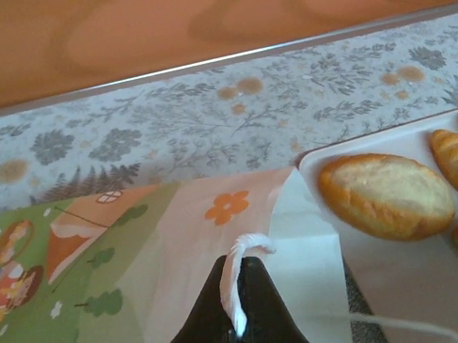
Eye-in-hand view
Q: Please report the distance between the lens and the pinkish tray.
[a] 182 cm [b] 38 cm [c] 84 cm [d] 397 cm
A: [b] 38 cm
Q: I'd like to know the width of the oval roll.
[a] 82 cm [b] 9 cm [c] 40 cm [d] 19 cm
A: [b] 9 cm
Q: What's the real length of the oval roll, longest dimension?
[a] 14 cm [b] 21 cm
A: [a] 14 cm
